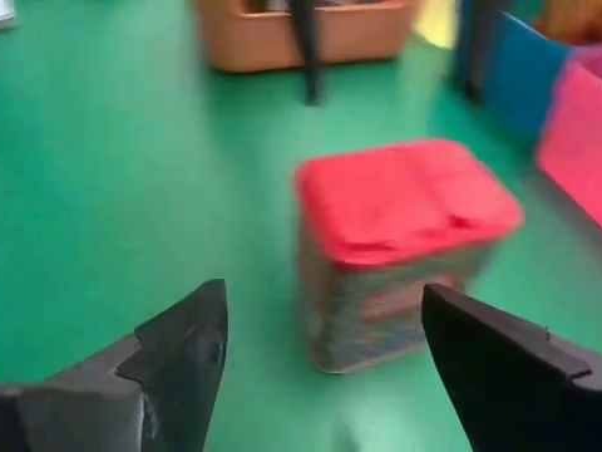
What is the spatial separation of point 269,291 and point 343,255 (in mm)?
94

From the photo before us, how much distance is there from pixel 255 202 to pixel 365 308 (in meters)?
0.12

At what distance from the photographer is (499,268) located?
0.707ft

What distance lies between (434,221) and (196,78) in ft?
0.92

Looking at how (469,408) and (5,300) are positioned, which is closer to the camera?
(469,408)

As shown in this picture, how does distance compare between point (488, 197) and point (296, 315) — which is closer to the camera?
point (488, 197)

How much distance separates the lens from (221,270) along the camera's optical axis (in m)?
0.21

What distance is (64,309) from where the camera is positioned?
0.19 meters

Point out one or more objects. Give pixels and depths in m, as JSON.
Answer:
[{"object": "box", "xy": [404, 245], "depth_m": 0.116}]

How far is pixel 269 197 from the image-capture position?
245 millimetres

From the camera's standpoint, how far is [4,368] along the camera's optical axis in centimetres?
16.9

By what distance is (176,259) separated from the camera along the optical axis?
21.1cm

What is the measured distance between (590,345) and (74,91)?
377 mm

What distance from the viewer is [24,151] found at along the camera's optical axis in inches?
10.54

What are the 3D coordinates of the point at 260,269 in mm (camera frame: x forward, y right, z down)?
(209, -21, 22)

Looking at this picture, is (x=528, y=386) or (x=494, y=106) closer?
(x=528, y=386)

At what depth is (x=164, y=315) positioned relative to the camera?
84 millimetres

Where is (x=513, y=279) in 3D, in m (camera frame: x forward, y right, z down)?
(0.211, 0.108, 0.027)
